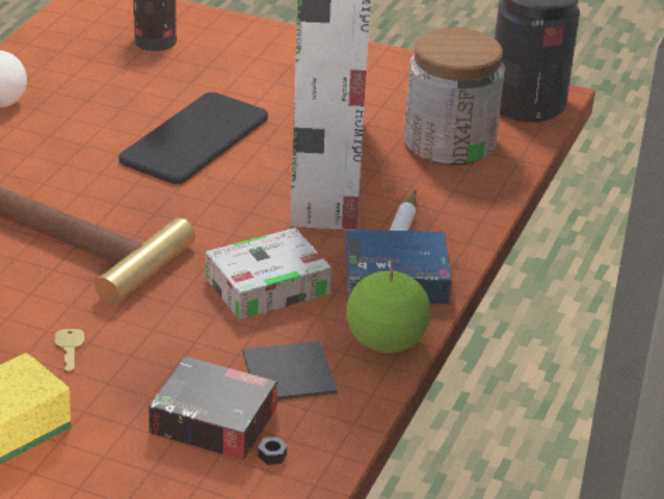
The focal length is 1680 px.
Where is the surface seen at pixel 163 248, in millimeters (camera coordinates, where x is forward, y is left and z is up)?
(1448, 145, 1)

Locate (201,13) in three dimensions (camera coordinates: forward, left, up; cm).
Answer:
(186.7, 14.4, 26.1)

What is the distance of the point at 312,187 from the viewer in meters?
1.499

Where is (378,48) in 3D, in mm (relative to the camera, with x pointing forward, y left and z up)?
(1813, -49, 214)

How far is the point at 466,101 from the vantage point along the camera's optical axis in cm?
157.7

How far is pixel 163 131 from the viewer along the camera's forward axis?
1638mm

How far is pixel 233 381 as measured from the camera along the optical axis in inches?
50.97

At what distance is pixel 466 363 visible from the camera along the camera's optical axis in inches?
108.60

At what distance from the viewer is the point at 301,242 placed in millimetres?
1454

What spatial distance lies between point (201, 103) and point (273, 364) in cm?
41.8

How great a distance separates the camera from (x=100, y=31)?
5.980 ft

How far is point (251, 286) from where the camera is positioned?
4.586 feet

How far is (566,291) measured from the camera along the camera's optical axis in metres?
2.935
